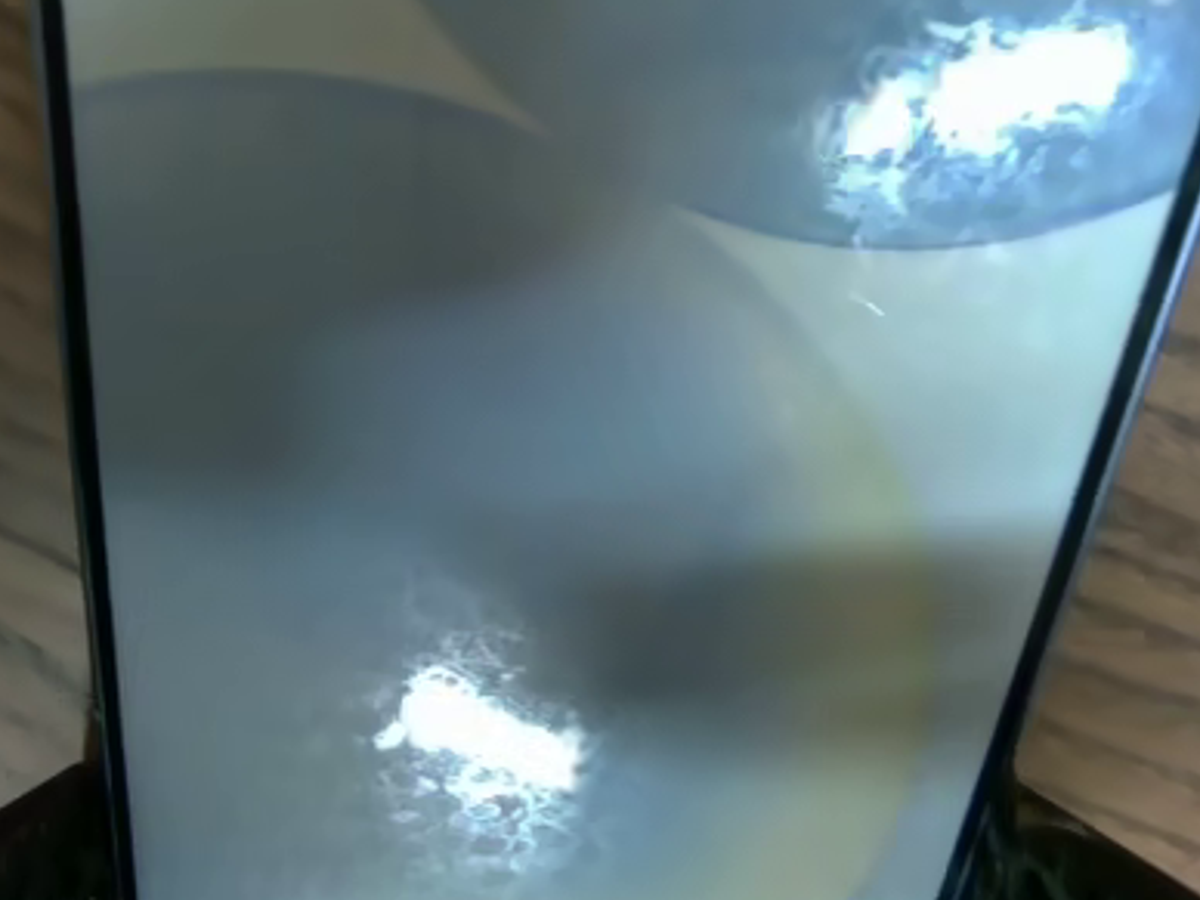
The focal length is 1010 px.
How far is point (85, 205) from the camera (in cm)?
7.1
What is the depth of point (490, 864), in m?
0.091
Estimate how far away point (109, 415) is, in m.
0.077
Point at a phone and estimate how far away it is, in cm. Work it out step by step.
Location: (552, 465)
Edges: (78, 463), (1111, 463)
Apparent size = 1111 − 78 = 1033 px
True size ≈ 8.1 cm
Distance = focal length × true size ÷ apparent size = 1010 × 8.1 ÷ 1033 = 7.9 cm
